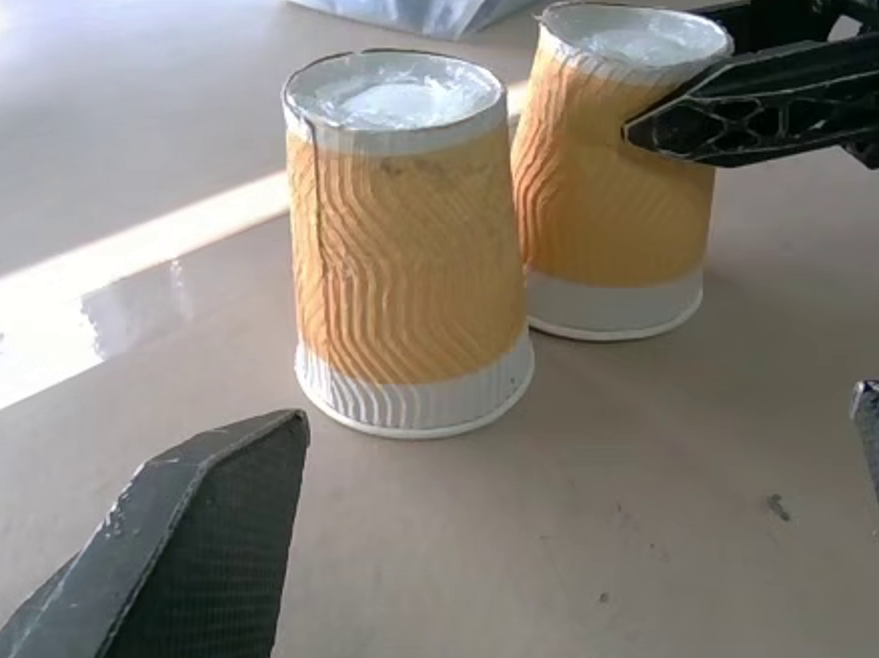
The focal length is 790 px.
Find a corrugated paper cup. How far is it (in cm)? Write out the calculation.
Location: (615, 215)
Opposite edges: (592, 338), (633, 8)
Apparent span = √((633 - 592)² + (338 - 8)²) = 333 px
Real span ≈ 10.1 cm
Depth = focal length · real span / apparent span = 790 · 10.1 / 333 = 24.0 cm
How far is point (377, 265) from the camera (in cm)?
19.8
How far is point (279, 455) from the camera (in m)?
0.092
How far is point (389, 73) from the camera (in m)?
0.203
